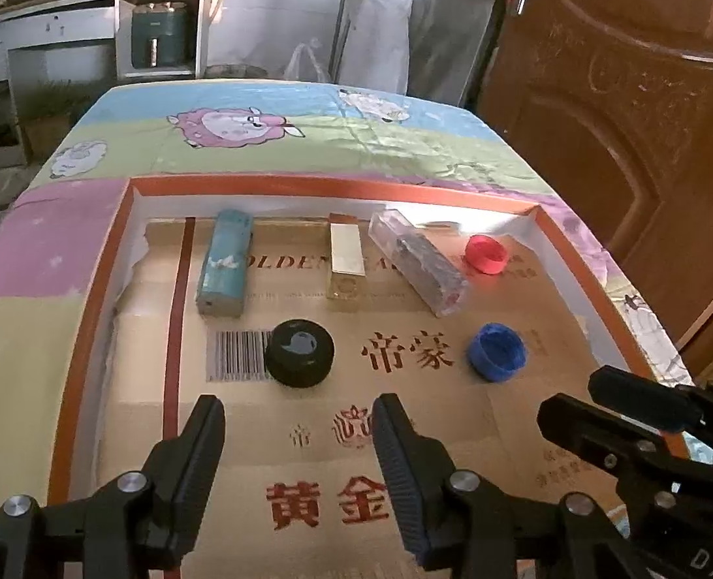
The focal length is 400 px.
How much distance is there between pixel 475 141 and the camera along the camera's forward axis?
1.552ft

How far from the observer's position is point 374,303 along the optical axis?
216 millimetres

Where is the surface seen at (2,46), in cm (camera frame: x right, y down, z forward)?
(-132.8, -99.4, 87.6)

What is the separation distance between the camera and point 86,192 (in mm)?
239

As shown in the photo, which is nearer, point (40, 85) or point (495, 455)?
point (495, 455)

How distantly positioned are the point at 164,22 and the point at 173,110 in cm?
128.5

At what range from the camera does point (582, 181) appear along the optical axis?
2.271 feet

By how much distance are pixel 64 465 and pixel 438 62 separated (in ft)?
5.379

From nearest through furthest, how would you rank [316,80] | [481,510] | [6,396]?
[481,510] < [6,396] < [316,80]

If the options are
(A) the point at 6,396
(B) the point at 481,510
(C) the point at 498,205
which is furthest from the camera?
(C) the point at 498,205

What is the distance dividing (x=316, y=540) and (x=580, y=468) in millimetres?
142

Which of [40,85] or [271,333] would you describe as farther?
[40,85]

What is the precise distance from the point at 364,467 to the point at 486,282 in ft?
0.498

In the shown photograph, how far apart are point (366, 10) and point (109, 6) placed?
938mm

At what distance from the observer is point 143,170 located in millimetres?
275

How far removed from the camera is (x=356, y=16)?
1.179 meters

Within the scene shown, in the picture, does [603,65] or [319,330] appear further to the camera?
[603,65]

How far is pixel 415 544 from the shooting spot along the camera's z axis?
7.2cm

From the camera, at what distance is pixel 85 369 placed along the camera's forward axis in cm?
13.2

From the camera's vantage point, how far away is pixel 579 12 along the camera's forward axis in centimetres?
60.2

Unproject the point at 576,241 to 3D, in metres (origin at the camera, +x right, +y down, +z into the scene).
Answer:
(0.218, -0.048, 0.349)

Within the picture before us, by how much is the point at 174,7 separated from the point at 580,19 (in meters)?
1.367

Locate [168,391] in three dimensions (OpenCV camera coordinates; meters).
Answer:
(-0.079, 0.043, 0.152)
